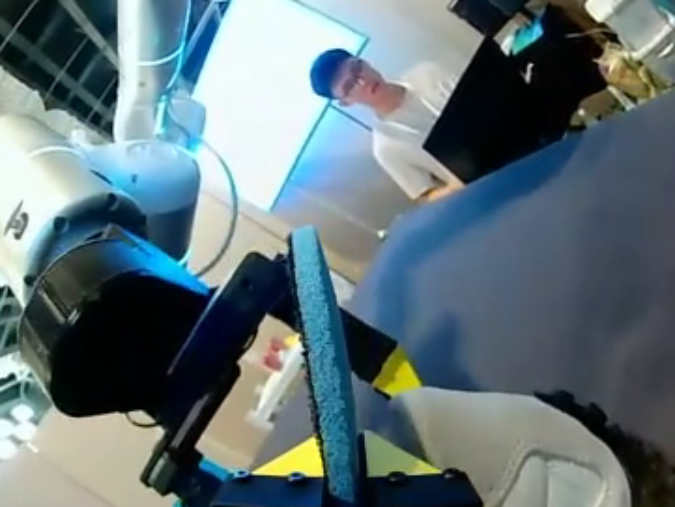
Looking at this photo, what's the depth of the point at [344, 221] in inches?
86.6
Tell me which of the point at [230, 345] and the point at [133, 75] is more distant from the lens.
point at [133, 75]
what is distance of the point at [148, 479] to the camera
In inches, please.
6.2
What's the depth of the point at [217, 36] in this frame in inches?
63.1
Please compute the straight-line distance between the point at [230, 345] and the point at [608, 249]. In inches, please.
9.6
Need depth of the point at [288, 150] from the camera. In inches, please.
74.1
